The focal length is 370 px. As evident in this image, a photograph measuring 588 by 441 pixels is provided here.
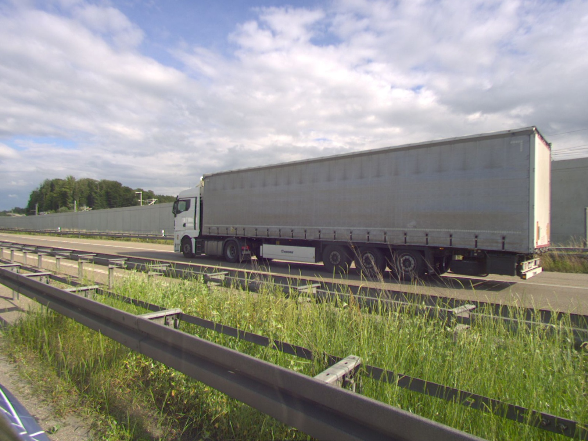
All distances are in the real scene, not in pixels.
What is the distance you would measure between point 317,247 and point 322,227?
43.3 inches

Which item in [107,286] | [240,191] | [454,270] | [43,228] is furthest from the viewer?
[43,228]

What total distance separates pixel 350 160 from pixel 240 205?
5.74 metres

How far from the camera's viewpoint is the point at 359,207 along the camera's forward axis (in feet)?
38.8

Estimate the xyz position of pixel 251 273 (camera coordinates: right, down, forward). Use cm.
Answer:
(-140, 174, 1225)

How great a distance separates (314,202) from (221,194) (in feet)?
18.6

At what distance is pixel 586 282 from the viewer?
433 inches

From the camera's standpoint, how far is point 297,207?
1344cm

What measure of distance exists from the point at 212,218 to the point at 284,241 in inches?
144

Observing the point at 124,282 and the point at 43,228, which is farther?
the point at 43,228

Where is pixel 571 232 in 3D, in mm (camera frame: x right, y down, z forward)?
(6184, 256, 8104)

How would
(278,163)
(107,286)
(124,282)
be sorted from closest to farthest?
(107,286)
(124,282)
(278,163)

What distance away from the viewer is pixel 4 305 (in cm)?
682

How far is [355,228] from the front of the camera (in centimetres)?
1185

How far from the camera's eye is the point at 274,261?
14.3 metres

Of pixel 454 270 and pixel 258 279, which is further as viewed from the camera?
pixel 454 270

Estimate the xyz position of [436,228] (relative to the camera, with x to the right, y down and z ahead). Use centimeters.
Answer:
(395, 22, 1013)

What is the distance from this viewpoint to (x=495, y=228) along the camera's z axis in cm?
911

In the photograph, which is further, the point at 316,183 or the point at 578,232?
the point at 316,183

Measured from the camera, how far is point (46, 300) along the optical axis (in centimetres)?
740

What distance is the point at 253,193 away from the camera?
49.9ft

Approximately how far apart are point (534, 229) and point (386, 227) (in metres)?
3.83

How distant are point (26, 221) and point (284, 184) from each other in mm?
84513
